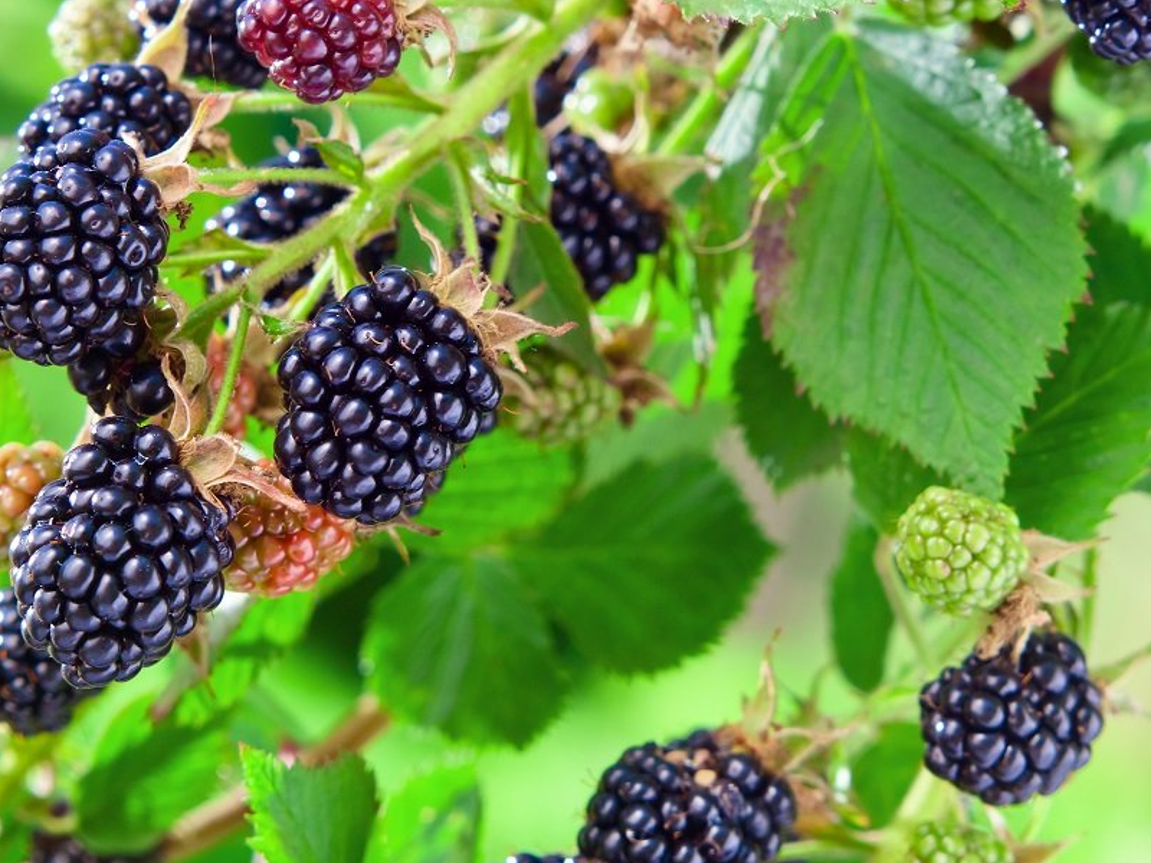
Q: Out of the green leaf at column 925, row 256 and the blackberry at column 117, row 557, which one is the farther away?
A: The green leaf.
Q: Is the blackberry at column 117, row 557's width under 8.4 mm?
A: no
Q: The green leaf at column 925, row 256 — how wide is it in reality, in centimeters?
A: Around 3.6 cm across.
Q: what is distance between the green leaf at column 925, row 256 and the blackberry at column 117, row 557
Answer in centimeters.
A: roughly 9.9 cm
